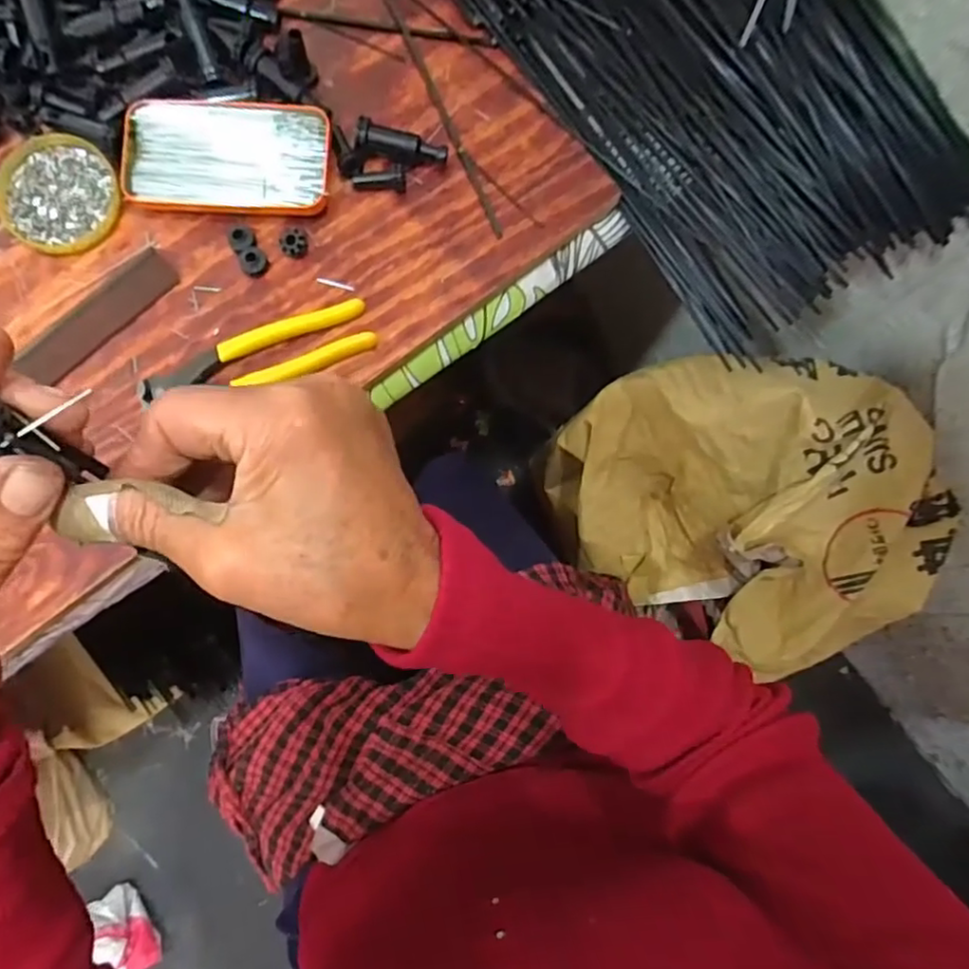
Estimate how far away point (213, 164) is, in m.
0.439
